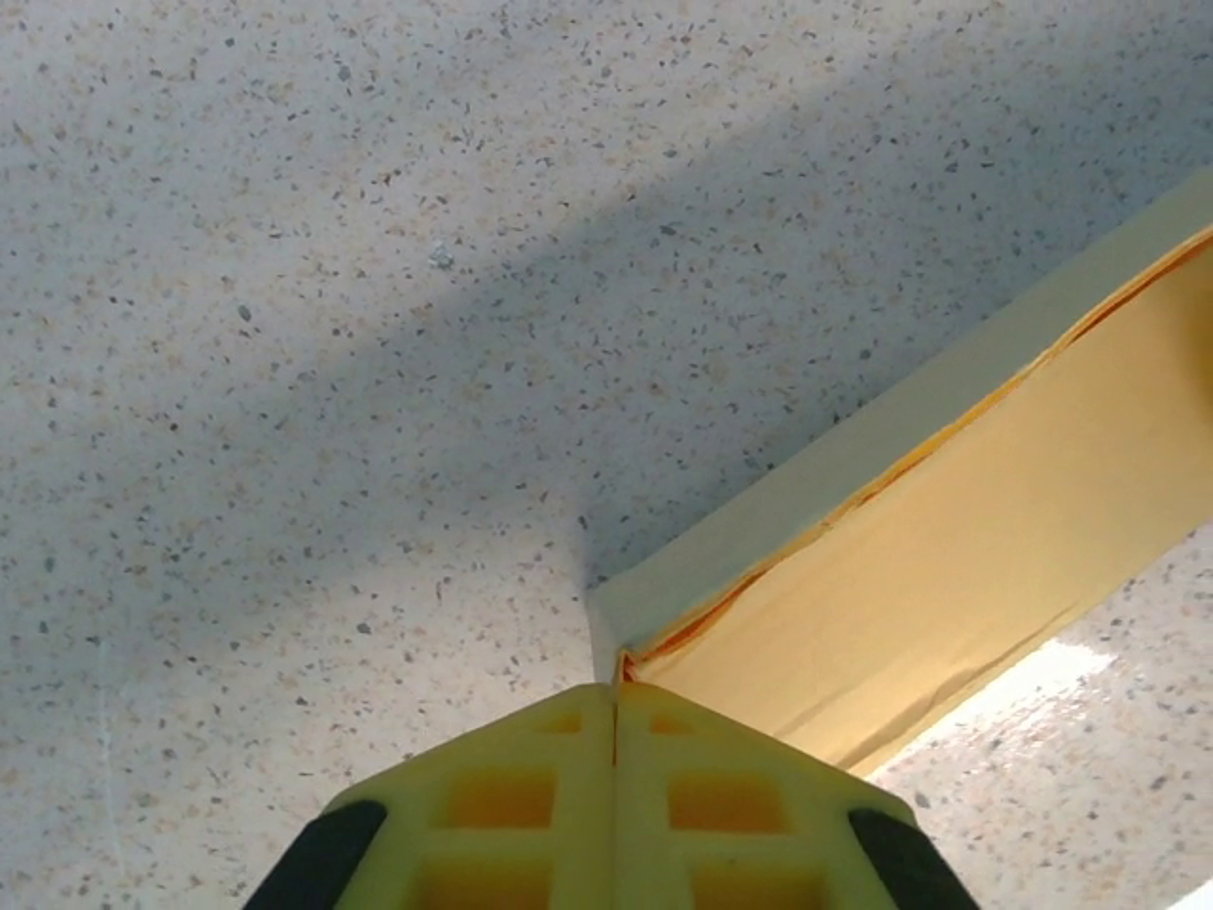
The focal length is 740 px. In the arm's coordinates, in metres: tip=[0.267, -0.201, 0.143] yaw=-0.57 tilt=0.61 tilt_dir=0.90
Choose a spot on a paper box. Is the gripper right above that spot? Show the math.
Paper box: pixel (986, 531)
Going straight down, the gripper lands at: (591, 626)
Gap right in the image ≈ 0.119 m
Gap up in the image ≈ 0.028 m
Image right, in the arm's axes = (cos(yaw), sin(yaw)) = (cos(-0.57), sin(-0.57)) = (0.842, -0.540)
Image up, in the arm's axes = (-sin(yaw), cos(yaw)) = (0.540, 0.842)
Move = gap right × image right + gap up × image up = 0.119 × (0.842, -0.540) + 0.028 × (0.540, 0.842) = (0.115, -0.041) m
Target = tip + move = (0.267, -0.201) + (0.115, -0.041) = (0.382, -0.242) m
Distance to move = √(0.115² + (-0.041)²) = 0.122 m
Lined up (within 0.02 m)? 0.122 ≥ 0.02, so no
